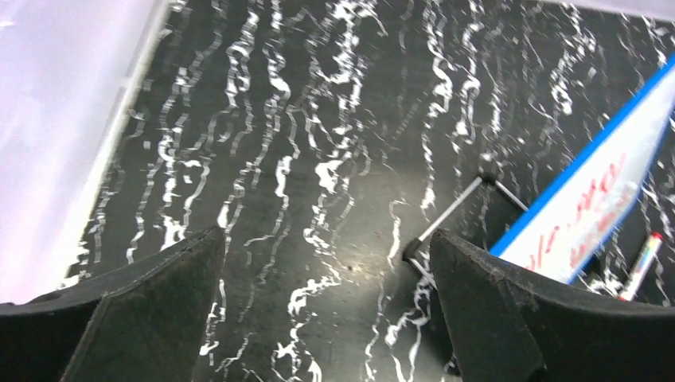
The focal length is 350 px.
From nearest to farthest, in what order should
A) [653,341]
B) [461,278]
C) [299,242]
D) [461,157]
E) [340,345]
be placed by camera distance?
[653,341], [461,278], [340,345], [299,242], [461,157]

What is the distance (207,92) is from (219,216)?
16.7cm

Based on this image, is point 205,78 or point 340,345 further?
point 205,78

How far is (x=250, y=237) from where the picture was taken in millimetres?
386

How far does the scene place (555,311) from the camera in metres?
0.066

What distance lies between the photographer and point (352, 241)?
39.2 centimetres

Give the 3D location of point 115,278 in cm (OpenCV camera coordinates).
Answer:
(-5.4, 2.1, 8.6)

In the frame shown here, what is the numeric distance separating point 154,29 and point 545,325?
55.3 centimetres

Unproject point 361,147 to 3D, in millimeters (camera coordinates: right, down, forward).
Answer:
(38, -58, 429)

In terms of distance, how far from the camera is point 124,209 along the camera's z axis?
0.386m

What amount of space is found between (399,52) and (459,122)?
131 mm

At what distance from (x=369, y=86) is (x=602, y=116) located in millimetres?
323

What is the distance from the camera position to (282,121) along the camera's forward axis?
1.423 ft

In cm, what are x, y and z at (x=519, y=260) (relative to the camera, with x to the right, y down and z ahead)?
(12.6, 4.4, 22.9)

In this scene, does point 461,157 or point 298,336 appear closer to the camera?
point 298,336

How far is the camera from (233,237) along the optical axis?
385 millimetres

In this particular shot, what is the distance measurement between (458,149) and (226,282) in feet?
1.055

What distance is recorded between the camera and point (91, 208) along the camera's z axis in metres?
0.384

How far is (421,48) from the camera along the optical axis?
0.484 metres

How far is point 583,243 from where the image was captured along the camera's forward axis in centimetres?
32.8

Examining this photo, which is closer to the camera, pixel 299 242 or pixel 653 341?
pixel 653 341

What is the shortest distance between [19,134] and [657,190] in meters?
0.732

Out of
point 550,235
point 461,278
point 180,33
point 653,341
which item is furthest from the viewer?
point 180,33
